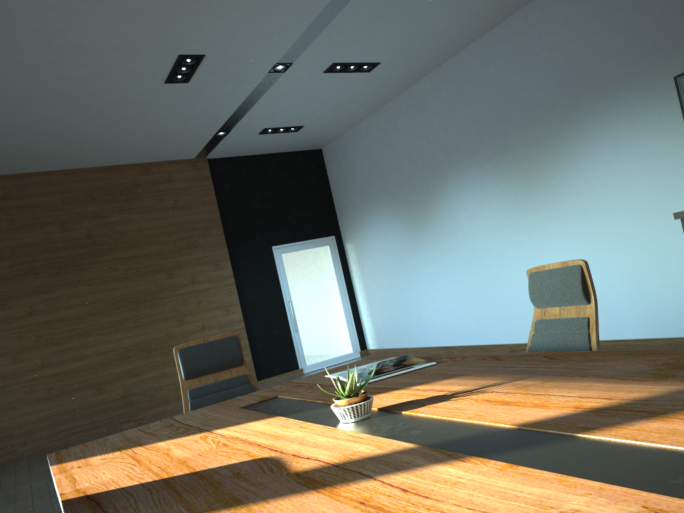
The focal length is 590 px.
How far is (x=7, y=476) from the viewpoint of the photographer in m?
6.67

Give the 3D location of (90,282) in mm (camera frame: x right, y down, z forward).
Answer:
(-3511, -13, 8262)

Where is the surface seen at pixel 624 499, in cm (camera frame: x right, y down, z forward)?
(45, 34, 95)

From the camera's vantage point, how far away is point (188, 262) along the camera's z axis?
8.96 m

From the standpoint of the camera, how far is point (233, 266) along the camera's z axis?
30.8 ft

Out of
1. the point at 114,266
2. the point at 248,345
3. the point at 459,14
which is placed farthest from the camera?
the point at 248,345

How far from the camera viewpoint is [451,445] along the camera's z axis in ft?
4.74

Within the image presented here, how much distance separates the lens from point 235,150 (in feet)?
30.4

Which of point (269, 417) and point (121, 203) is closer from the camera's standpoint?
point (269, 417)

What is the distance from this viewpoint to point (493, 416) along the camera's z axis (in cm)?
160

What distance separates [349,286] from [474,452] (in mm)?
9013

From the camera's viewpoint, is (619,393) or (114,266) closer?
(619,393)

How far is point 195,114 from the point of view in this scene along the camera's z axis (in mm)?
7263

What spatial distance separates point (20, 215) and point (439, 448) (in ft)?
26.4

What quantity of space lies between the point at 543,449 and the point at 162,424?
196 centimetres

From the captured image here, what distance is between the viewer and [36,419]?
775cm

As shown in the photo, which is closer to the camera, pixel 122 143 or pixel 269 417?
pixel 269 417

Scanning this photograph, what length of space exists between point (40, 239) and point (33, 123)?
2.12 meters

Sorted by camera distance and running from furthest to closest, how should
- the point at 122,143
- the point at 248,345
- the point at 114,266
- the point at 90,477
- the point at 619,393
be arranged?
1. the point at 248,345
2. the point at 114,266
3. the point at 122,143
4. the point at 90,477
5. the point at 619,393

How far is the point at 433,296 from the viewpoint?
851 cm

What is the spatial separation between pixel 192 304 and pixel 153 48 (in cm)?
436

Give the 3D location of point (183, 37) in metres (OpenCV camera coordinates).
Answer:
(-1.41, -2.19, 5.24)

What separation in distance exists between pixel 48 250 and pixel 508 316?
616cm
